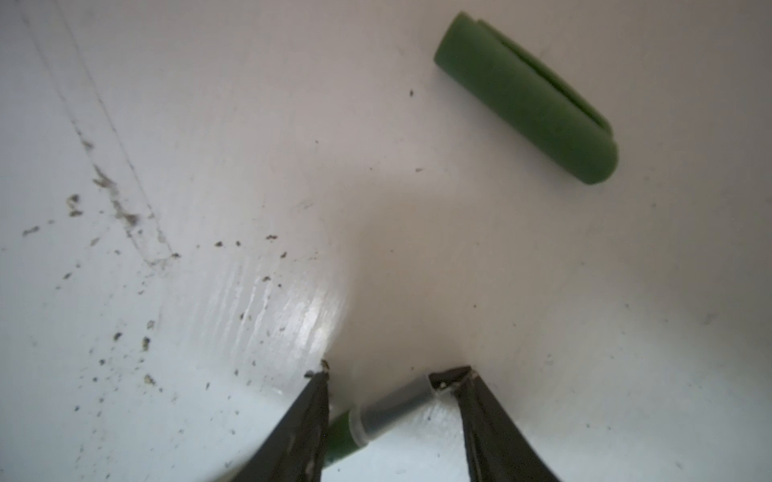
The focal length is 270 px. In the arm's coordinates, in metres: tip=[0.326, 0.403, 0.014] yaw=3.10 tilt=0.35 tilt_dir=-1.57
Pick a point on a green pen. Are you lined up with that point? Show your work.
Green pen: at (342, 432)
Spot straight below the gripper: (392, 382)
Error right in the image ≈ -0.018 m
Error up in the image ≈ -0.016 m
Image right, in the arm's axes = (cos(yaw), sin(yaw)) = (cos(3.10), sin(3.10)) = (-0.999, 0.042)
Image up, in the arm's axes = (-sin(yaw), cos(yaw)) = (-0.042, -0.999)
Move = error right * image right + error up * image up = -0.018 * (-0.999, 0.042) + (-0.016) * (-0.042, -0.999) = (0.019, 0.015) m
Target = tip + move = (0.326, 0.403) + (0.019, 0.015) = (0.345, 0.418) m
Length of the move = sqrt(0.019^2 + 0.015^2) = 0.024 m
Lined up (within 0.02 m)? 0.024 >= 0.02, so no
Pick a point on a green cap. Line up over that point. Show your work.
Green cap: at (526, 97)
Spot straight below the gripper: (392, 382)
Error right in the image ≈ 0.035 m
Error up in the image ≈ 0.087 m
Image right, in the arm's axes = (cos(yaw), sin(yaw)) = (cos(3.10), sin(3.10)) = (-0.999, 0.042)
Image up, in the arm's axes = (-sin(yaw), cos(yaw)) = (-0.042, -0.999)
Move = error right * image right + error up * image up = 0.035 * (-0.999, 0.042) + 0.087 * (-0.042, -0.999) = (-0.039, -0.085) m
Target = tip + move = (0.326, 0.403) + (-0.039, -0.085) = (0.287, 0.318) m
Length of the move = sqrt((-0.039)^2 + (-0.085)^2) = 0.094 m
Lined up already (within 0.02 m)? 0.094 >= 0.02, so no
